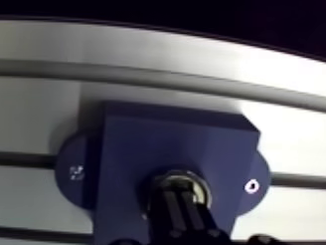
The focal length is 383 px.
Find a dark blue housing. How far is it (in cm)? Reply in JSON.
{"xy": [122, 168], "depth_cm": 17.8}
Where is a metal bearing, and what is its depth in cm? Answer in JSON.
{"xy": [196, 186], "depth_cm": 17.6}
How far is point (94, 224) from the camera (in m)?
0.194
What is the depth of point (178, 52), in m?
0.178
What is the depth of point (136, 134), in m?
0.171
